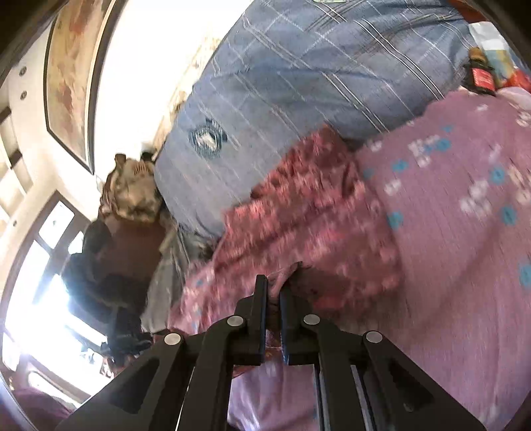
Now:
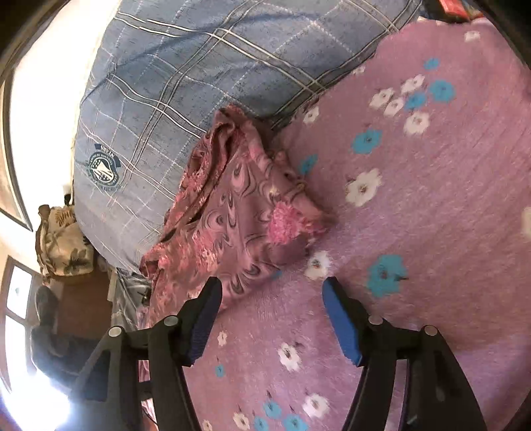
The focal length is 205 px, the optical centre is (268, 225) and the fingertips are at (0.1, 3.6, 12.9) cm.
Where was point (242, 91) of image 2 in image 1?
[336, 118]
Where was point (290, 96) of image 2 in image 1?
[365, 130]
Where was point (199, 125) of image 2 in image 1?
[302, 132]
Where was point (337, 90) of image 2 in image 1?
[394, 134]
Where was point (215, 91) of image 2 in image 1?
[319, 113]
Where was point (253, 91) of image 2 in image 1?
[343, 120]
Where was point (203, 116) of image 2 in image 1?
[306, 127]
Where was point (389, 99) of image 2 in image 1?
[417, 146]
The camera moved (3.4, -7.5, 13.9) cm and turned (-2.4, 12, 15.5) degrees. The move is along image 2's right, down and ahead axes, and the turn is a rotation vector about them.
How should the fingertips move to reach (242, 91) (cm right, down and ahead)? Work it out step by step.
Same point in image 1: (336, 118)
Lens distortion: too large to triangulate
Depth ≈ 23.2 cm
Right of the camera ≈ -3.6 cm
Down from the camera ≈ -18.2 cm
From the fingertips = (right, down, depth) − fingertips = (-3.6, -18.2, 23.2) − (0.1, 3.6, 12.9) = (-3.7, -21.8, 10.3) cm
Would the fingertips close on that exact spot? no
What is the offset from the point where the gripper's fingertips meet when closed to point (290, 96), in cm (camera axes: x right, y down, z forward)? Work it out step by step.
Same point in image 1: (365, 130)
Lens distortion: too large to triangulate
Depth ≈ 22.7 cm
Right of the camera ≈ 2.8 cm
Down from the camera ≈ -16.7 cm
From the fingertips = (right, down, depth) − fingertips = (2.8, -16.7, 22.7) − (0.1, 3.6, 12.9) = (2.7, -20.3, 9.8) cm
Would the fingertips close on that exact spot? no
